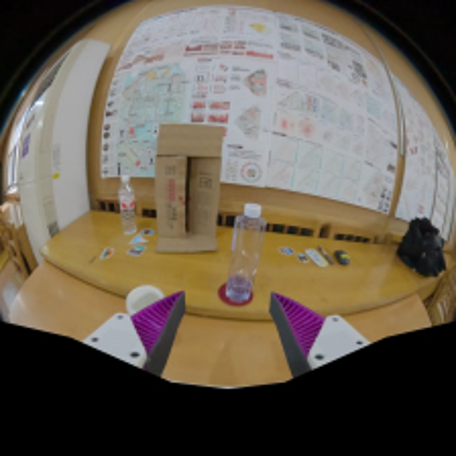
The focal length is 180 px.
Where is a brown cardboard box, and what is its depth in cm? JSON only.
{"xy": [188, 157], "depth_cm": 56.4}
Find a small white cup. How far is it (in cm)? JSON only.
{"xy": [143, 296], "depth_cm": 33.4}
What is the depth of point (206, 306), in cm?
39.2
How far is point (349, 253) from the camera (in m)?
0.681
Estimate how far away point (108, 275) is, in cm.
41.4
